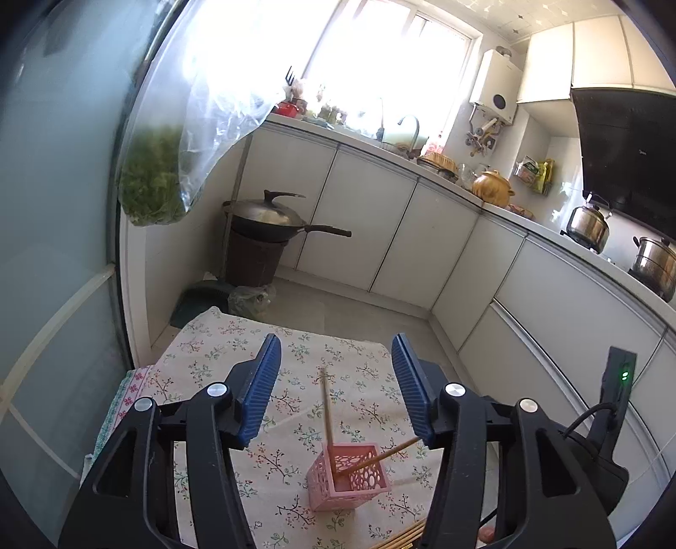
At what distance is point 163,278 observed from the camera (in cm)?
66.2

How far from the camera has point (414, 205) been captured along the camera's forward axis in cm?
119.1

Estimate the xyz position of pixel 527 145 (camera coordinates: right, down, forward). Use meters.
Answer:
(1.276, -0.883, 1.243)

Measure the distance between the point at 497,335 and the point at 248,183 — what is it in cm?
127.0

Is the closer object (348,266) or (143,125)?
(143,125)

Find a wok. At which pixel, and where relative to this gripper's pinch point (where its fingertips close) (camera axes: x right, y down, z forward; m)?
(270, 215), offset (-0.245, -0.254, 0.780)

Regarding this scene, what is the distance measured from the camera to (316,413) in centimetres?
41.1

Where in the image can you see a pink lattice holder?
(348, 479)

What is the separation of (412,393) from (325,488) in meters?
0.251

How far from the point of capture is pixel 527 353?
28.39 inches

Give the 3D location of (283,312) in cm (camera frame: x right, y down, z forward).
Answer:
(-23.8, 16.0, 112.4)

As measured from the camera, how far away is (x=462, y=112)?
1432 millimetres

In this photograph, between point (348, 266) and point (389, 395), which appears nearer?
point (389, 395)

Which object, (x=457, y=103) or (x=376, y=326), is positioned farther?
(x=457, y=103)

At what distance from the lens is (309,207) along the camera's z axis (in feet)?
3.843

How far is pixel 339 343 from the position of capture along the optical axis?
60.8 cm

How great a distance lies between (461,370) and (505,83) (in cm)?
192.3

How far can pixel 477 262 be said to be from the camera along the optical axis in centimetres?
116.6

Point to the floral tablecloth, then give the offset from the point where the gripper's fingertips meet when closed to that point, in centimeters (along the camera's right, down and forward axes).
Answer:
(219, 354), offset (-22.5, 11.6, 31.5)

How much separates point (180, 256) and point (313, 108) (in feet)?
4.264
